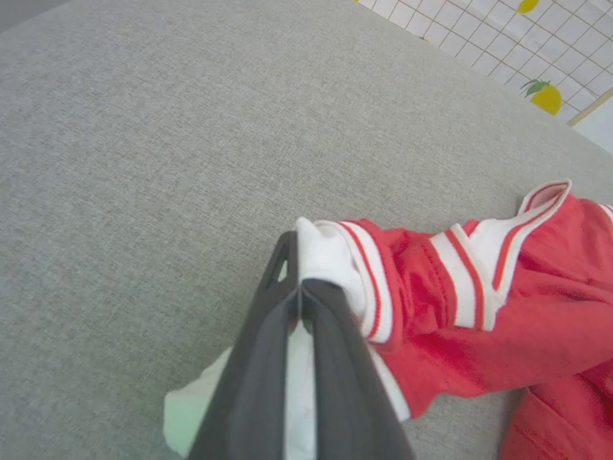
Question: Which is closest to the camera between the spot at pixel (331,299) and the spot at pixel (573,312)? Format: JSON
Answer: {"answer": "spot at pixel (331,299)"}

Question: What is the distance between the camera and the spot at pixel (504,437), in inches? Format: JSON
Answer: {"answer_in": 6.1}

Question: Who is nearer to the camera, the spot at pixel (223,21) or the spot at pixel (61,183)? Format: JSON
Answer: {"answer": "spot at pixel (61,183)"}

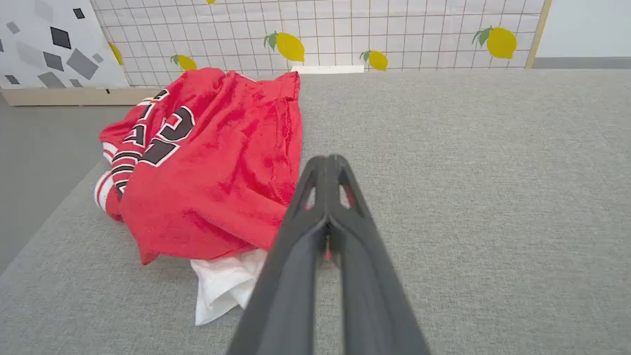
Question: Which is closest to the camera between the spot at pixel (143,297) and the spot at pixel (47,193)? Format: JSON
Answer: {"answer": "spot at pixel (143,297)"}

Question: What is the distance between the camera and the spot at pixel (25,256), in inches? Format: JSON
Answer: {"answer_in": 11.7}

Question: Who is nearer to the camera, the spot at pixel (176,154) or the spot at pixel (71,170)? Format: JSON
Answer: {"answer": "spot at pixel (176,154)"}

